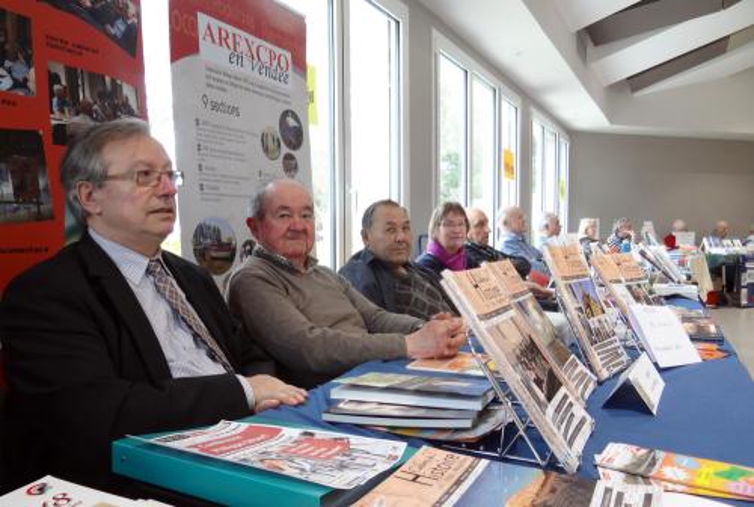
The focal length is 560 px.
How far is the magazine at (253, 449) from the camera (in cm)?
82.2
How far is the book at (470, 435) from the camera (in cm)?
96.9
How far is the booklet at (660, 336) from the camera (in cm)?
167.2
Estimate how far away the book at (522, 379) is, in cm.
92.7
